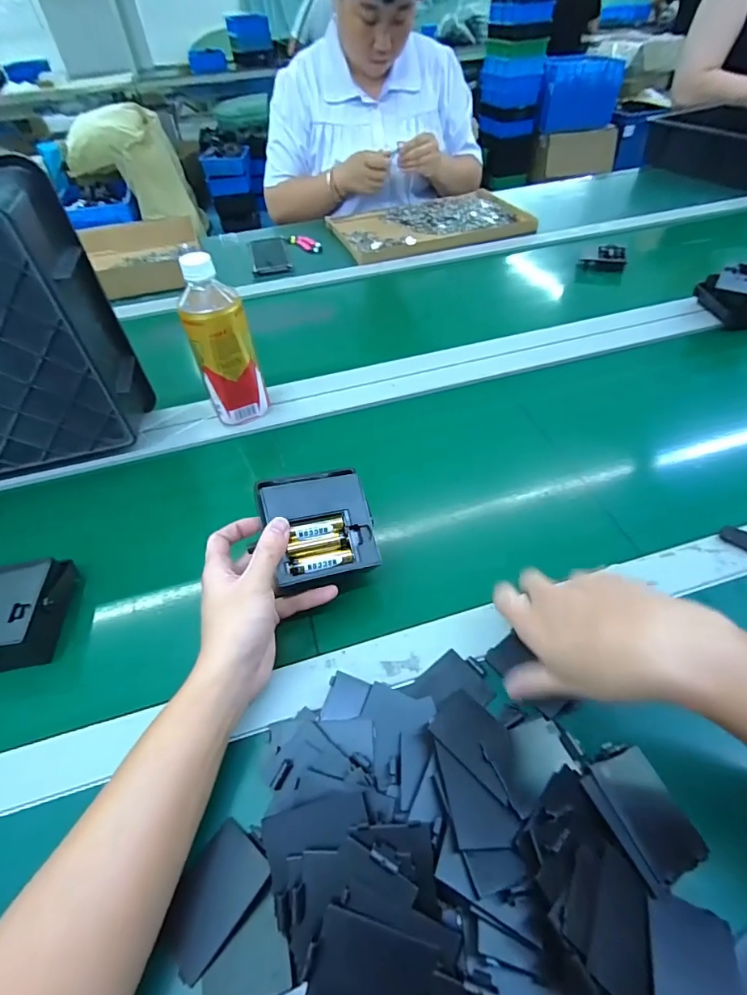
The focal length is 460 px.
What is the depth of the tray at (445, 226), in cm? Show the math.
Edge pixels: (343, 244), (527, 212)
Real size ≈ 40.1 cm
Size in the image = √((527 − 343)² + (244 − 212)²) = 187 px
Depth = focal length × real size ÷ size in the image = 460 × 40.1 ÷ 187 = 98.6 cm
